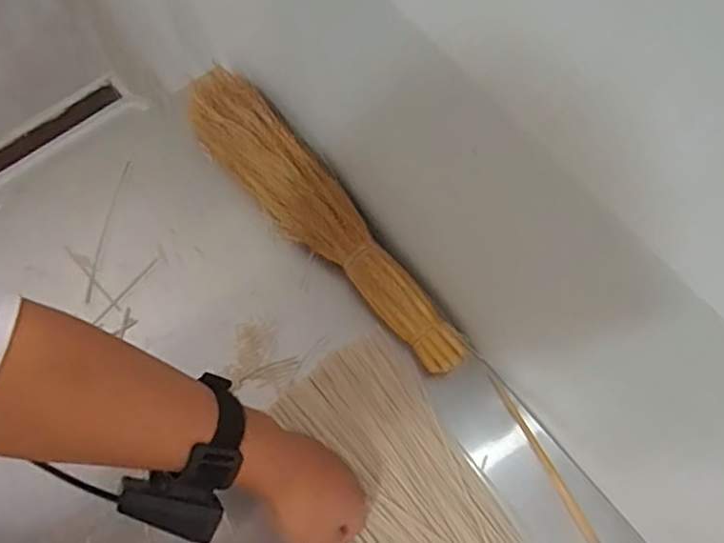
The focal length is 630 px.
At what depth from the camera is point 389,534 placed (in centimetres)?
59.3

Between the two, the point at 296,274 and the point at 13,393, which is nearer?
the point at 13,393

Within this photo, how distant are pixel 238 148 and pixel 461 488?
1.344 ft

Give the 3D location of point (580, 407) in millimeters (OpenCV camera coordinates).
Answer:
(211, 132, 630)

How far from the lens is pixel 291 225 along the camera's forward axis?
26.39 inches

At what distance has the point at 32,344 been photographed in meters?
0.32

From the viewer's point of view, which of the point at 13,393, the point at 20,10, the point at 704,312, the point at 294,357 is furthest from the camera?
the point at 20,10

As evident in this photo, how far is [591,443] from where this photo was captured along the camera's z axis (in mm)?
623

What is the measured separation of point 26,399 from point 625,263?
1.687 feet

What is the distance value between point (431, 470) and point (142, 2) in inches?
26.56

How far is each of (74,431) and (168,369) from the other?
7.0 cm

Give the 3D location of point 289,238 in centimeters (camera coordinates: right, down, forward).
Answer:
(-8.0, -3.6, 68.3)

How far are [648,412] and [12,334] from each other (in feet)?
1.76

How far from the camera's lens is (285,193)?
2.151 ft

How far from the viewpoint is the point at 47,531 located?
0.63 m

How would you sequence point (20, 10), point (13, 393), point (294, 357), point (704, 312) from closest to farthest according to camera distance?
point (13, 393) → point (704, 312) → point (294, 357) → point (20, 10)

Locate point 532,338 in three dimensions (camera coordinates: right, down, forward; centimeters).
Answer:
(17.0, 6.8, 64.9)

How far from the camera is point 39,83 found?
135.4 cm

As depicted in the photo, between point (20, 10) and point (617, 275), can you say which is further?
point (20, 10)

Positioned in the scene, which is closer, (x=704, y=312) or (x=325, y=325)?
(x=704, y=312)

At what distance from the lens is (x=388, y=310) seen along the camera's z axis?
63.3 centimetres

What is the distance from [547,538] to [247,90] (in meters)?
0.54

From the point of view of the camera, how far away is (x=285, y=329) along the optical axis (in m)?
0.66
